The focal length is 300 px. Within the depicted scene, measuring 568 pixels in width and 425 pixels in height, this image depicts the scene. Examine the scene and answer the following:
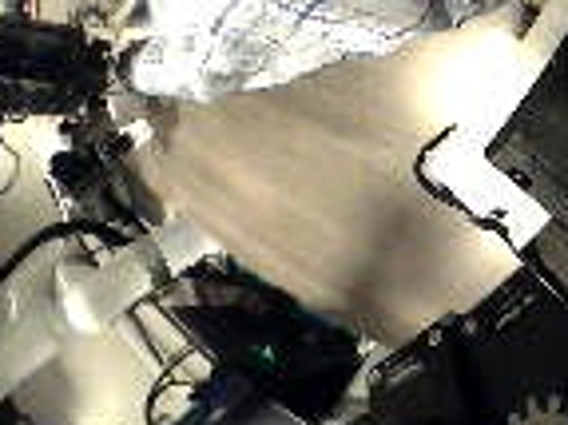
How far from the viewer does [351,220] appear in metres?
0.266

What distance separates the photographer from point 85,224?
51.6cm

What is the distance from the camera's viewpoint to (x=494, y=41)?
0.407ft

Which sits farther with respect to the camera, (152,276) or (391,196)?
(152,276)

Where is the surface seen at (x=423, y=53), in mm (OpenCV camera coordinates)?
(86, -98, 156)

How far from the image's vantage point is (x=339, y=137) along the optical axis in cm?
23.1

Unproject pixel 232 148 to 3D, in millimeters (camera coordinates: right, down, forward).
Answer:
(-59, -69, 331)

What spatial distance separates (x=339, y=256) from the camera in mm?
301

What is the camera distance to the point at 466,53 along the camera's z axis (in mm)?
138

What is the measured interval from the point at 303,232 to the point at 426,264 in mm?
130

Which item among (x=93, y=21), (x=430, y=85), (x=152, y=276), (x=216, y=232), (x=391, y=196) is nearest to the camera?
(x=430, y=85)

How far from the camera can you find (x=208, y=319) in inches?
25.81

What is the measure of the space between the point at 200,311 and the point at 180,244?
18.2 centimetres

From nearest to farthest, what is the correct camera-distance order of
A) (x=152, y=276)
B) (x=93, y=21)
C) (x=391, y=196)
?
1. (x=391, y=196)
2. (x=93, y=21)
3. (x=152, y=276)

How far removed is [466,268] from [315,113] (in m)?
0.177

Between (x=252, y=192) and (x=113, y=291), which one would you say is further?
(x=113, y=291)

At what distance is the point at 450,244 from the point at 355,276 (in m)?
0.112

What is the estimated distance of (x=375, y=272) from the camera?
28.0 centimetres

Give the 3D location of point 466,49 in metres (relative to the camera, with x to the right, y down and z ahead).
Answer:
(0.107, -0.094, 0.137)

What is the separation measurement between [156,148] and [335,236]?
332 millimetres

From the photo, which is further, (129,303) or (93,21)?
(129,303)

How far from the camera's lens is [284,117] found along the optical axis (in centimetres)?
26.0

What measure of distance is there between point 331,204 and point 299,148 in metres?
0.058
